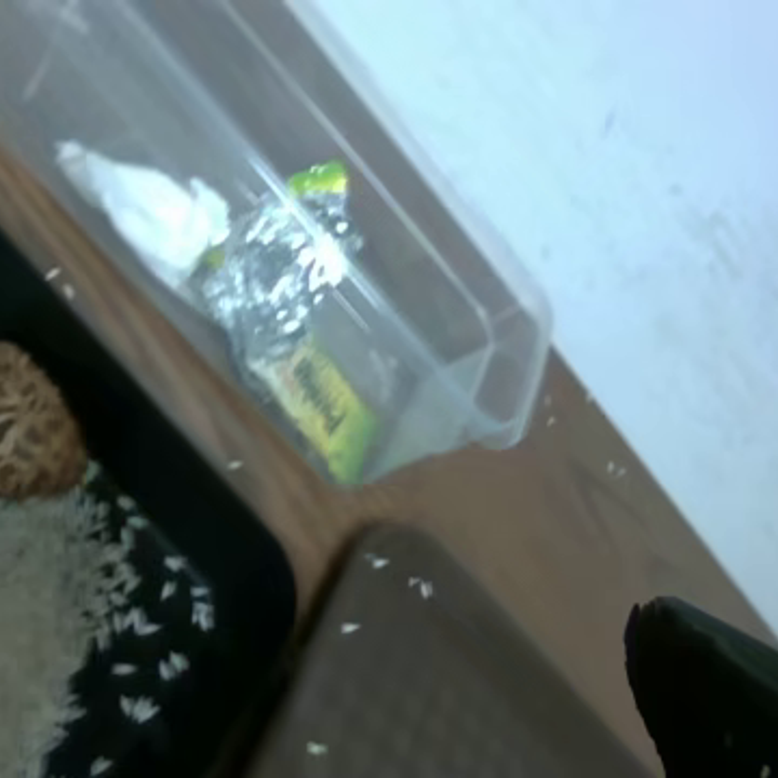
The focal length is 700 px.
**Camera distance of the foil?
A) 33.6 centimeters
B) 52.5 centimeters**
A) 33.6 centimeters

**Would you say the foil is wider than 2 centimeters?
A) No
B) Yes**
B) Yes

